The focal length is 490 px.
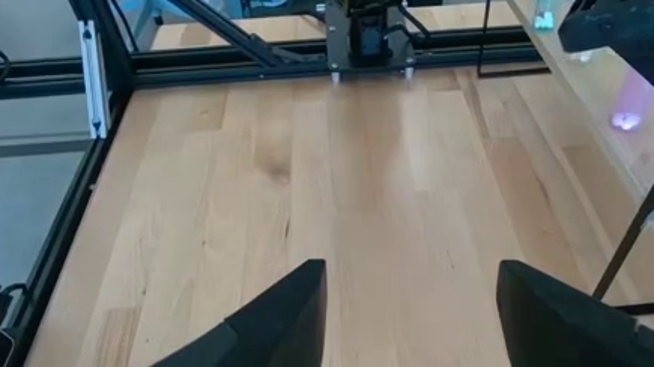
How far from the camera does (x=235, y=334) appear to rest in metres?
0.071

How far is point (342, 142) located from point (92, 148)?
324 mm

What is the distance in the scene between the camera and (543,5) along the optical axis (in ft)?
1.583

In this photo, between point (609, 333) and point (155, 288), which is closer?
point (609, 333)

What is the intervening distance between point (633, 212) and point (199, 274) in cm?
46.5

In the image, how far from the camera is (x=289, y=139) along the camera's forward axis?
2.078 feet

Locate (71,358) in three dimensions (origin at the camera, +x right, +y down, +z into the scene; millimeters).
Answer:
(-228, 157, 439)

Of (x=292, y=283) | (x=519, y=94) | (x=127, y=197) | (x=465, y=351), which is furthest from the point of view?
(x=519, y=94)

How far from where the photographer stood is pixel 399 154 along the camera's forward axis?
1.957ft

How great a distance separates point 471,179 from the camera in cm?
55.5

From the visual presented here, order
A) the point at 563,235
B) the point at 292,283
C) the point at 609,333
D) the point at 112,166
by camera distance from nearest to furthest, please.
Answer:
the point at 609,333 → the point at 292,283 → the point at 563,235 → the point at 112,166

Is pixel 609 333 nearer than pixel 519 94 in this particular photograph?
Yes

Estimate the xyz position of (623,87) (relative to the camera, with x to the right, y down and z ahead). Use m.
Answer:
(0.232, -0.075, 0.365)

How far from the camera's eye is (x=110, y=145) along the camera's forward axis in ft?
2.153

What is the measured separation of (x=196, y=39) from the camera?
0.827 m

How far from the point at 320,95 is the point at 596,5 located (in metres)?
0.455

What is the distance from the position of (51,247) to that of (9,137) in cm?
193.6

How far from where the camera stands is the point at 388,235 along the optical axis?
50.8cm

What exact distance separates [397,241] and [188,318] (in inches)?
8.59

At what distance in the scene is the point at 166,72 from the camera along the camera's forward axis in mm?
738

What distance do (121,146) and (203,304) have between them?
286 mm

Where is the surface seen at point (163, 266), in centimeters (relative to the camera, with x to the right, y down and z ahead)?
(-16.7, 8.6, 50.3)
